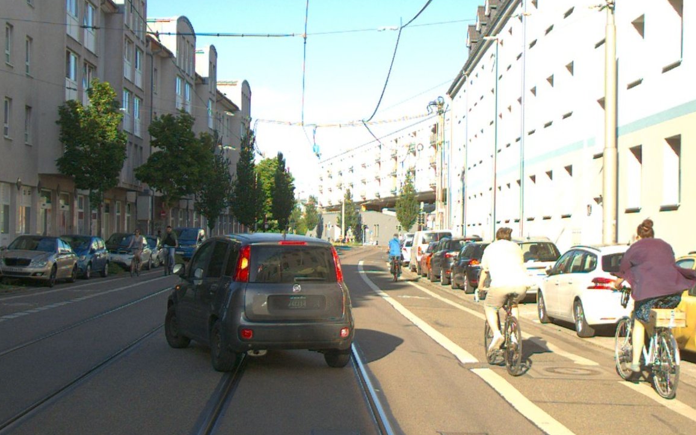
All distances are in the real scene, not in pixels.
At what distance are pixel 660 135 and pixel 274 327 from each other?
15075mm

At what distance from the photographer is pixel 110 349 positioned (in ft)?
42.5

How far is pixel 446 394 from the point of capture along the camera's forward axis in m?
9.71

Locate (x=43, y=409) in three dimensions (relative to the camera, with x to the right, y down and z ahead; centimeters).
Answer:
(-269, 161, 851)

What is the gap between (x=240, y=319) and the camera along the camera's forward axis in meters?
10.5

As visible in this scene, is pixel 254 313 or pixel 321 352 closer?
pixel 254 313

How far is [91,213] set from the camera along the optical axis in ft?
162

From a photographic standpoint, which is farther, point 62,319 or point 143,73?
point 143,73

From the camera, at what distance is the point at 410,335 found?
1549 cm

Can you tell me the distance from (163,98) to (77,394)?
5725 centimetres

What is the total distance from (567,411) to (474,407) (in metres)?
0.87

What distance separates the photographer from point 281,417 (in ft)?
27.1

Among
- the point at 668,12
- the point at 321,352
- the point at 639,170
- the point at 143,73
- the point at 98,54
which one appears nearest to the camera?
the point at 321,352

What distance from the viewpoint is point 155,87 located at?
63846mm

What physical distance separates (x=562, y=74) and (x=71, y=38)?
22024mm

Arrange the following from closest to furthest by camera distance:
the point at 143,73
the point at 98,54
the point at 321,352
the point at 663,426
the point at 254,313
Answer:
the point at 663,426, the point at 254,313, the point at 321,352, the point at 98,54, the point at 143,73

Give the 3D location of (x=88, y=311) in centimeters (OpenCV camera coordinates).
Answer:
(-514, 176, 1907)

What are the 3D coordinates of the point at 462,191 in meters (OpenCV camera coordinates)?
(6.93, -1.49, 58.78)

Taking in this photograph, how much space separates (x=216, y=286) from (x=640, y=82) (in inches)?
636

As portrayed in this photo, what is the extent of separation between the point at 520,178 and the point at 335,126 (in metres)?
15.7

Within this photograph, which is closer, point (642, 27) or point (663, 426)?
point (663, 426)

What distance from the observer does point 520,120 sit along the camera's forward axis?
129 feet

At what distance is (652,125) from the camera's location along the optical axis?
23.4 m
